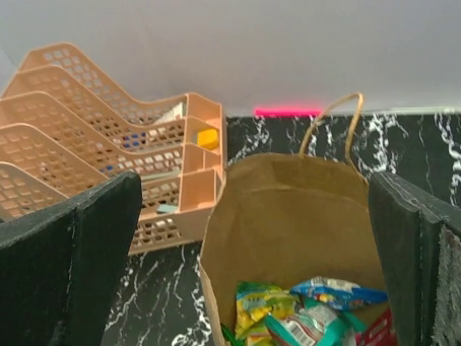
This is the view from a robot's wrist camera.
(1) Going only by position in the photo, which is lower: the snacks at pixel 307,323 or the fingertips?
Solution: the snacks at pixel 307,323
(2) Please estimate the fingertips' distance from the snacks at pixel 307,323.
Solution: 15.3 in
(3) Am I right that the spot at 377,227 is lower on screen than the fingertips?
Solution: yes
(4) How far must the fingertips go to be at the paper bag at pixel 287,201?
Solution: 12.8 in
